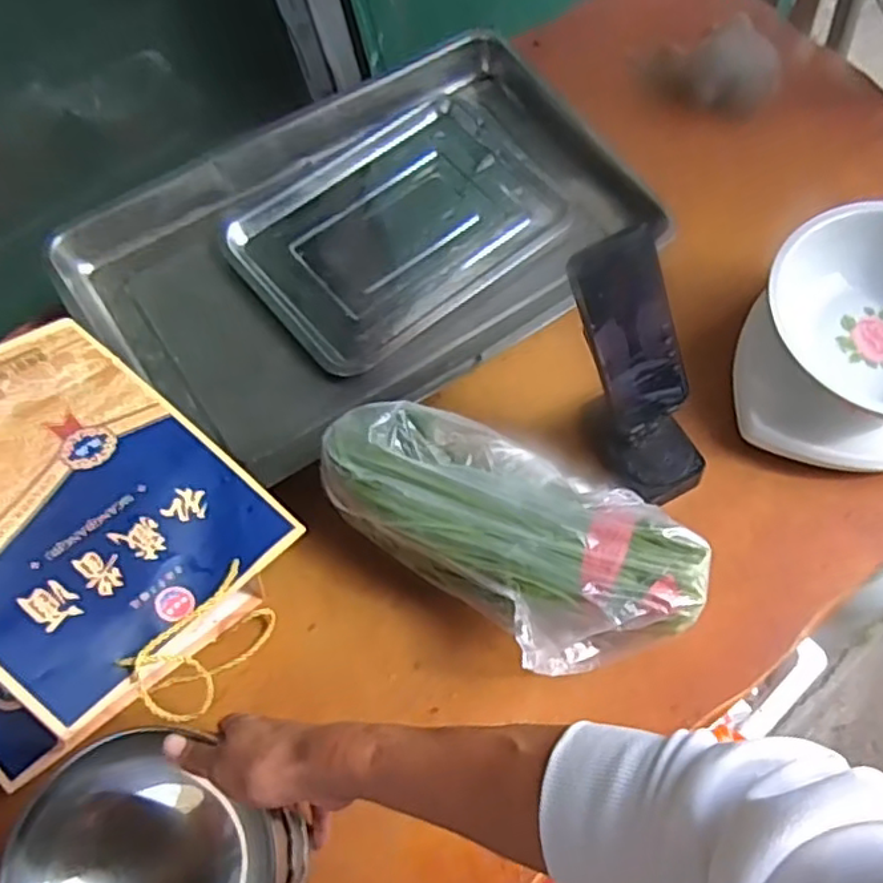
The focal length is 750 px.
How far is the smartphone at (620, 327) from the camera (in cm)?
62.1
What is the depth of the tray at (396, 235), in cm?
84.9
